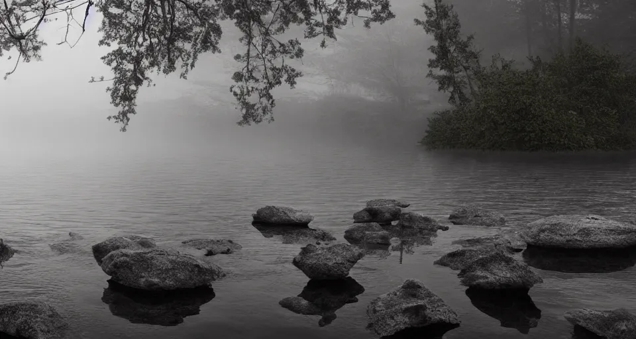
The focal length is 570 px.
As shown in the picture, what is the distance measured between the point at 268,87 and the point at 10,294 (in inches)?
525

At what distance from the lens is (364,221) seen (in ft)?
78.2

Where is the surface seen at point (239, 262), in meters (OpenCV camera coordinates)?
(-2.37, 2.81, 17.27)

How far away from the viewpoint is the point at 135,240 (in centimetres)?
1856

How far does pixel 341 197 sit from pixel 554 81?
4234 cm

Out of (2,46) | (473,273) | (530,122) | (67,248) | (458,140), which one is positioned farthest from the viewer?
(458,140)

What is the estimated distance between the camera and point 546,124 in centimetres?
5806

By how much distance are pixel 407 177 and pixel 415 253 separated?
2433cm

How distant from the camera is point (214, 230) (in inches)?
888

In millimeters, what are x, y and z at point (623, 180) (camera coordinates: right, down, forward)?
(19340, 693, 36312)

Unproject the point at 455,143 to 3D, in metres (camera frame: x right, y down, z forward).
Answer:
(16.80, -3.20, 70.00)

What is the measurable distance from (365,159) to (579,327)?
49748mm

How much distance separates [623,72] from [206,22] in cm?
5564

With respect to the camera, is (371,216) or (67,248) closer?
(67,248)

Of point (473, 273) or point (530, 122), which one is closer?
point (473, 273)

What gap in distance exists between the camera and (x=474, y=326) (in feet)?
40.0

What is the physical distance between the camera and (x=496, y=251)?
15.4 meters

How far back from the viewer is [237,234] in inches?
852

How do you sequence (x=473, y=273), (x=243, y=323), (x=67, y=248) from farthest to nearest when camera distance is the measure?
(x=67, y=248), (x=473, y=273), (x=243, y=323)

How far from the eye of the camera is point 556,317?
40.9ft

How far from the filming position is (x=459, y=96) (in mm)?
44812

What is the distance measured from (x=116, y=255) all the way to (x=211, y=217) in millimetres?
9893

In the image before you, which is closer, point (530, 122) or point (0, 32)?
point (0, 32)
